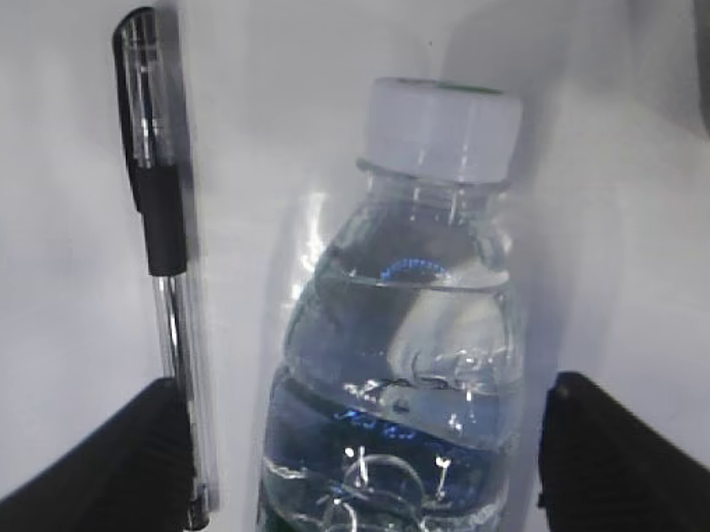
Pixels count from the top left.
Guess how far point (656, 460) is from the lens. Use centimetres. 8.7
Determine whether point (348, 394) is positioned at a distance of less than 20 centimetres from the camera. Yes
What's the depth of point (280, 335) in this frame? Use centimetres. 20.0
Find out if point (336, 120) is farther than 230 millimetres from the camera No
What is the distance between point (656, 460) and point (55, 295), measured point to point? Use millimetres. 176
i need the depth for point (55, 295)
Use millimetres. 208
